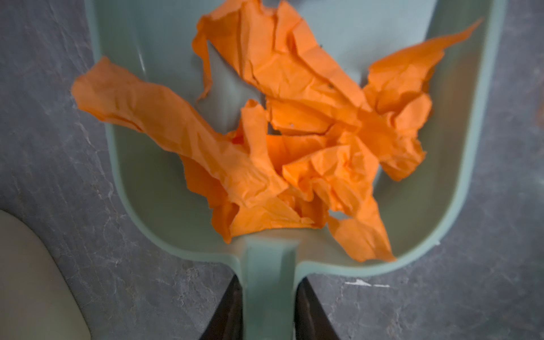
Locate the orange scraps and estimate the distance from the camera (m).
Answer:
[294, 132], 0.079 m

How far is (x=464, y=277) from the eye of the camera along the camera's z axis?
106mm

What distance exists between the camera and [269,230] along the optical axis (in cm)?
9.3

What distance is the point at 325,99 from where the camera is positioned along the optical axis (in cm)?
7.1

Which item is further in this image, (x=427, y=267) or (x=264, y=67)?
(x=427, y=267)

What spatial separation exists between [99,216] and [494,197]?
237 millimetres

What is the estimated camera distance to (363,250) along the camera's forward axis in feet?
0.236

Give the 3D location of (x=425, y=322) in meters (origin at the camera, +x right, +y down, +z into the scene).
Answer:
(0.099, 0.089, 0.121)

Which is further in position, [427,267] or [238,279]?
[427,267]

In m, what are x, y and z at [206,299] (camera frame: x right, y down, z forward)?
(-0.049, 0.092, 0.148)

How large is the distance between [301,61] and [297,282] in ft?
0.269

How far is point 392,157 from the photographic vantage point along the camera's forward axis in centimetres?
7.3

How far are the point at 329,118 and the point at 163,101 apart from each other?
0.062 meters

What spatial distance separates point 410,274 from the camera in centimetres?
11.1

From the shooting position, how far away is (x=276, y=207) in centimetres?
8.1

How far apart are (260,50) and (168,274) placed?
0.515 feet

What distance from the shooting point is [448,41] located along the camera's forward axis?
0.214 ft

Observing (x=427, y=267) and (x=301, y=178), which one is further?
(x=427, y=267)
